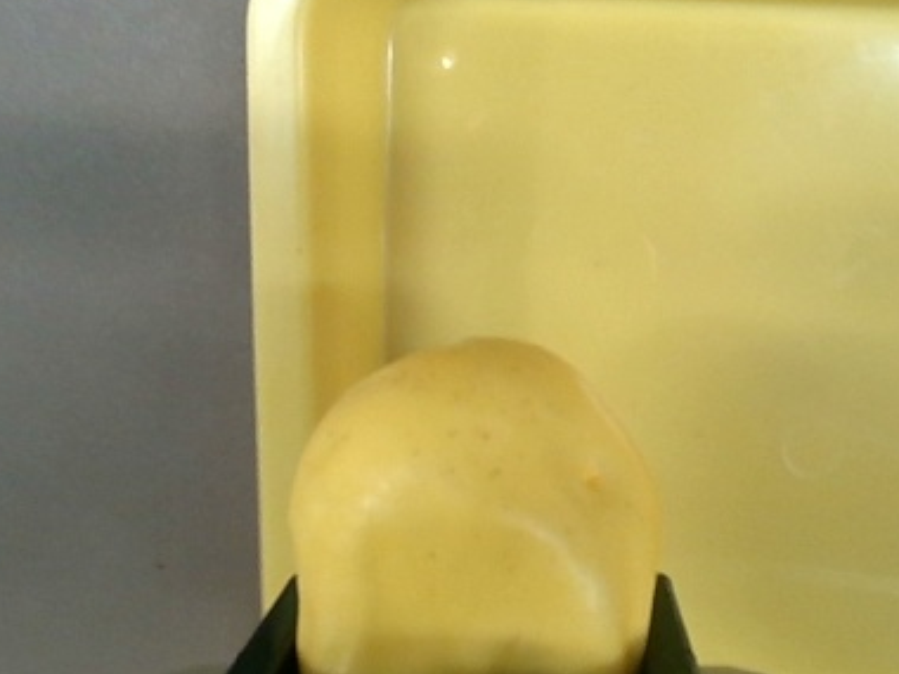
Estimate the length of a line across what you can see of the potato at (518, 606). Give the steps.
True size ≈ 5.2 cm
Edge pixels: (301, 606), (649, 606)
Apparent size = 649 - 301 = 348 px
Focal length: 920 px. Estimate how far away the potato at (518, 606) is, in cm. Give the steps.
Depth = focal length · true size / apparent size = 920 · 5.2 / 348 = 13.7 cm
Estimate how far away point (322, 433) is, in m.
0.142
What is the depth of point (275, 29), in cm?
21.2
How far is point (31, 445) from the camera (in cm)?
27.7
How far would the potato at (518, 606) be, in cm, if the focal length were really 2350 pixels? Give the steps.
Depth = focal length · true size / apparent size = 2350 · 5.2 / 348 = 35.1 cm
